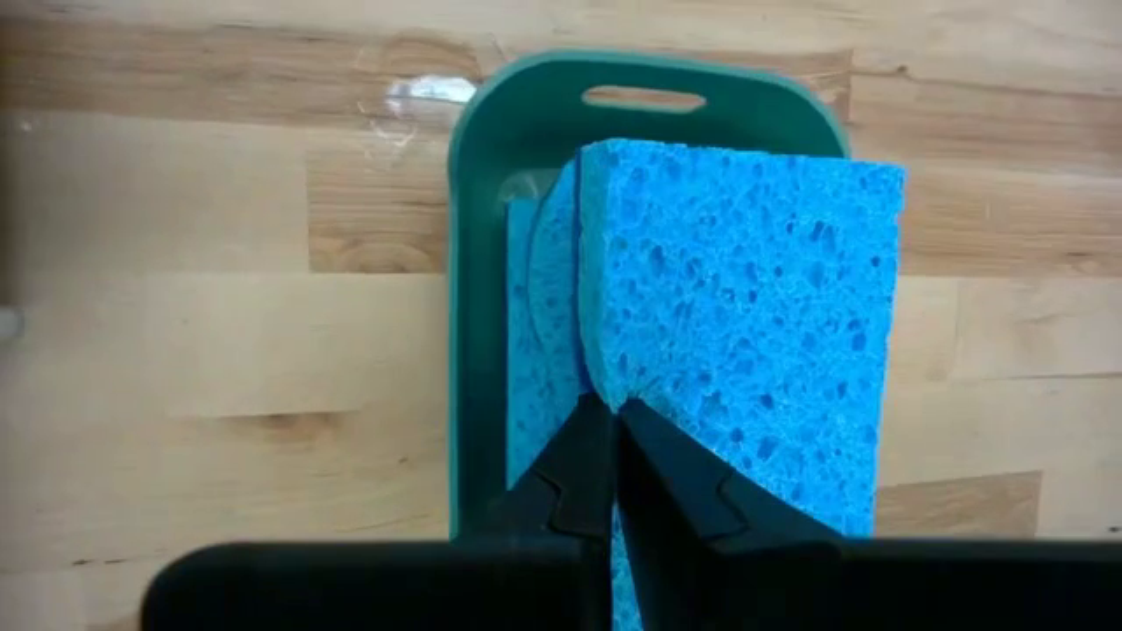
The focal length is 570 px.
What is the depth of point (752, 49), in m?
0.201
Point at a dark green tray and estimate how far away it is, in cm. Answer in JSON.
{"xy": [528, 123], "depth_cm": 15.9}
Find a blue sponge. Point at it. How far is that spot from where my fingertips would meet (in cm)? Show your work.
Where the fingertips would meet: at (617, 420), depth ≈ 11.0 cm
Blue sponge: at (738, 242), depth ≈ 10.3 cm
Forward = object depth − fingertip depth = 10.3 − 11.0 = -0.7 cm
Right of the fingertips ≈ 2.1 cm
Down from the fingertips ≈ -3.3 cm
Distance = √(forward² + right² + down²) = √((-0.7)² + 2.1² + (-3.3)²) = 4.0 cm
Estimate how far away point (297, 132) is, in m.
0.169
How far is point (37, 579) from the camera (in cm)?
16.6
